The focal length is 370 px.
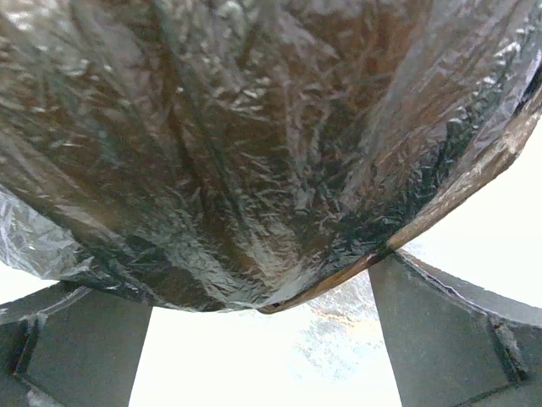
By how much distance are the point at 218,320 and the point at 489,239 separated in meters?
0.198

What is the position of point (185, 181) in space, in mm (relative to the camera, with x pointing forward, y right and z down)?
(65, -15, -4)

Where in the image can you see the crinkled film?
(231, 144)

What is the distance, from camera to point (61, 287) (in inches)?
3.63

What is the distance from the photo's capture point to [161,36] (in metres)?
0.050

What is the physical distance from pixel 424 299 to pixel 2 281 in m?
0.337

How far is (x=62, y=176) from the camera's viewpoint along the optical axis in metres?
0.062

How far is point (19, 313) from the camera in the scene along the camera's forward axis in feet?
0.244

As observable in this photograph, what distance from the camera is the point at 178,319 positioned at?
26.2 cm

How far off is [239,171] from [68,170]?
0.029 m

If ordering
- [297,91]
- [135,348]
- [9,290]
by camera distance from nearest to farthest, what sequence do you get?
[297,91] → [135,348] → [9,290]

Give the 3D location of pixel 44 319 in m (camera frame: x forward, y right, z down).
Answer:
(0.072, -0.045, 0.023)

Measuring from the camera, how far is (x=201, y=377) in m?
0.240

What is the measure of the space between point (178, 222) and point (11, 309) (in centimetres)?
4.3

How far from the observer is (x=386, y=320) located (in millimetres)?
128

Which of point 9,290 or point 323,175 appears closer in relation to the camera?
point 323,175

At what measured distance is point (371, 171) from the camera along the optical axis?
0.240 feet
